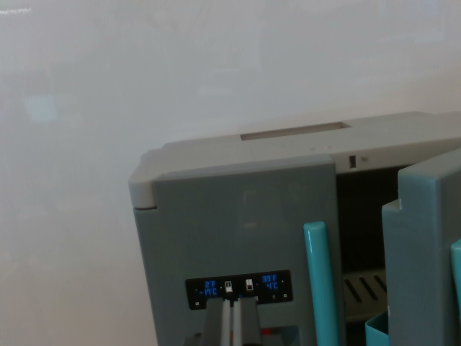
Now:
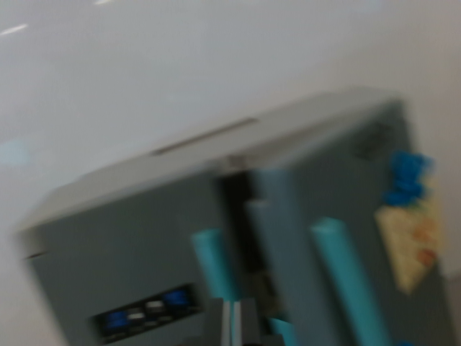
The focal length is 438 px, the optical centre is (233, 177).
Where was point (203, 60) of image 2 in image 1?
[309, 54]
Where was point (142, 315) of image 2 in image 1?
[231, 290]
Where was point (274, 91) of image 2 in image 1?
[371, 100]
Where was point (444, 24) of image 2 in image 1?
out of view
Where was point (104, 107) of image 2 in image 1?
[203, 80]
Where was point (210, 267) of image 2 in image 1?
[313, 259]
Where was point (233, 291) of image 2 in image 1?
[329, 288]
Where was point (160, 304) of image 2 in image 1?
[250, 283]
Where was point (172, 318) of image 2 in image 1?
[259, 301]
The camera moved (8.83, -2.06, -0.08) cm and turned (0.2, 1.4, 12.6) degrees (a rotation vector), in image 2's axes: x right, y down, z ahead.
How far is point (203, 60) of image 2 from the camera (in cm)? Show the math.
Match in image 1: (309, 54)
Lens distortion: small
Without the rotation = (309, 54) rotated by (-0.2, -1.4, -12.6) degrees = (270, 44)
Disparity in x = 270 - 203 = 67 px
Pixels from centre = 270 - 233 = 37 px
Depth = (focal length × move right - pixels from centre × move ahead) / disparity = (438 × 8.83 - 37 × (-0.08)) / 67 = (3867.54 - (-2.96)) / 67 = 3870.5 / 67 = 57.8 cm
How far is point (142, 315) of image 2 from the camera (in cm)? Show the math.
Match in image 1: (231, 290)
Lens distortion: small
Without the rotation = (231, 290) rotated by (-0.2, -1.4, -12.6) degrees = (245, 290)
Disparity in x = 245 - 142 = 103 px
Pixels from centre = 245 - 233 = 12 px
Depth = (focal length × move right - pixels from centre × move ahead) / disparity = (438 × 8.83 - 12 × (-0.08)) / 103 = (3867.54 - (-0.96)) / 103 = 3868.5 / 103 = 37.6 cm
